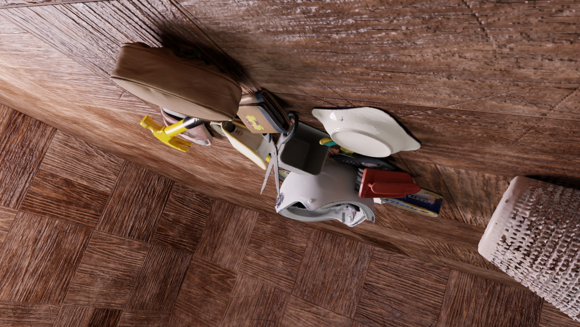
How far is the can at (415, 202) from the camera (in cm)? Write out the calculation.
Edges: (380, 198), (439, 214)
True span parallel to the image plane ≈ 14.9 cm
Apparent span = √((439 - 380)² + (214 - 198)²) = 61 px
Focal length ≈ 420 px
Distance from the camera = focal length · true span / apparent span = 420 · 14.9 / 61 = 102.6 cm
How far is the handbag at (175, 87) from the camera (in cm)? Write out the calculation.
Edges: (117, 60), (239, 105)
True span parallel to the image plane ≈ 21.4 cm
Apparent span = √((239 - 117)² + (105 - 60)²) = 130 px
Distance from the camera = focal length · true span / apparent span = 420 · 21.4 / 130 = 69.1 cm
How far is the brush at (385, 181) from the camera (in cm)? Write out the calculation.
Edges: (359, 188), (420, 188)
True span parallel to the image plane ≈ 13.2 cm
Apparent span = 420 - 359 = 61 px
Distance from the camera = focal length · true span / apparent span = 420 · 13.2 / 61 = 90.9 cm
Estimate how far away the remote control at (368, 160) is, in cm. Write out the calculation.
Edges: (334, 156), (396, 168)
True span parallel to the image plane ≈ 13.6 cm
Apparent span = √((396 - 334)² + (168 - 156)²) = 63 px
Distance from the camera = focal length · true span / apparent span = 420 · 13.6 / 63 = 90.7 cm
